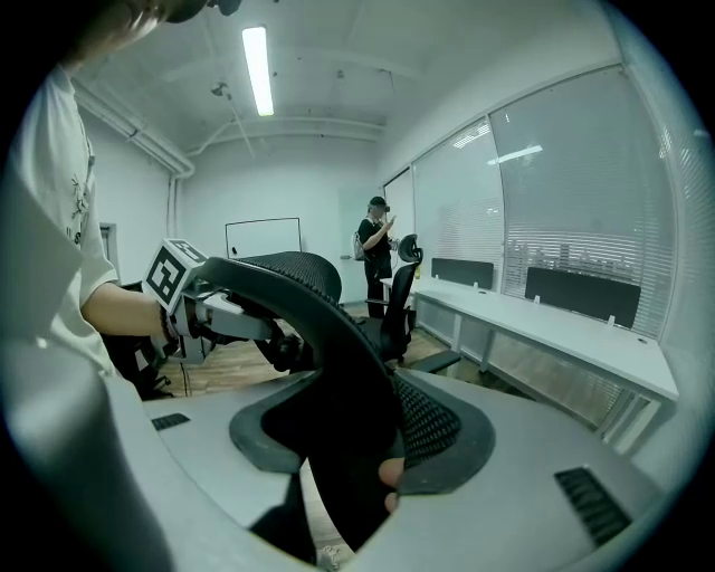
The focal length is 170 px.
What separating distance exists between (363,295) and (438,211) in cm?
211.6

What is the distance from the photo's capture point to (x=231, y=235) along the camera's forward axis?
2.211 meters

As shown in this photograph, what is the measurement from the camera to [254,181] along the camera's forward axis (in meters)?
2.405

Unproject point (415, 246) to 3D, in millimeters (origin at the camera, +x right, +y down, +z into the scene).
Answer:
(367, -275, 1086)

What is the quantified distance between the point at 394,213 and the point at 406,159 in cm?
89.6

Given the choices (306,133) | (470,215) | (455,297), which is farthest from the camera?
(306,133)

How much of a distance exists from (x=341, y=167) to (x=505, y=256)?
10.011ft

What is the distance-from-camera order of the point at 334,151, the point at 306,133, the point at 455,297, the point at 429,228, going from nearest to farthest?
1. the point at 455,297
2. the point at 429,228
3. the point at 306,133
4. the point at 334,151

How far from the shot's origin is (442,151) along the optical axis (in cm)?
147.9

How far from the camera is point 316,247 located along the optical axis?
9.744ft

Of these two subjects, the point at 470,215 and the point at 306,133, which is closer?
the point at 470,215

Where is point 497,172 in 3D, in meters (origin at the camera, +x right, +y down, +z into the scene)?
(1.146, -0.958, 1.009)

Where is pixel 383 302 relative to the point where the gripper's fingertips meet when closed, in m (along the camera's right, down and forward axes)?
(0.231, 0.092, 1.494)

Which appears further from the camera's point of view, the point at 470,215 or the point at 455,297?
the point at 470,215

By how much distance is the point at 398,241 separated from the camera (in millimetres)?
2149

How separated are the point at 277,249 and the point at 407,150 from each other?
98.67 inches

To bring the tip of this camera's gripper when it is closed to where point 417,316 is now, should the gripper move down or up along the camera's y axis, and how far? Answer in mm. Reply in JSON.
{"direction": "down", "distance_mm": 392}

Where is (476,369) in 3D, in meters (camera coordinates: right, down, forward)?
(1.174, 0.831, 1.409)

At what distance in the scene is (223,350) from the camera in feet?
5.837

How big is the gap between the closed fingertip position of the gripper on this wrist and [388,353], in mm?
1138

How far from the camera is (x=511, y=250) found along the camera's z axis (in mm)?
1065

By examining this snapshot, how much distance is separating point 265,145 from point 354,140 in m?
1.701

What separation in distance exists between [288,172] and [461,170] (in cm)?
275.1

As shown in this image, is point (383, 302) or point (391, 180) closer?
point (383, 302)

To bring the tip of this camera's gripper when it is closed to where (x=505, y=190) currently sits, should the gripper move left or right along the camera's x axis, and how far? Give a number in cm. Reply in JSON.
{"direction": "right", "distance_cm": 117.8}

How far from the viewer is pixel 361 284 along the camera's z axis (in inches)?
131.67

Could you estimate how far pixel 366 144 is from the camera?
2816 millimetres
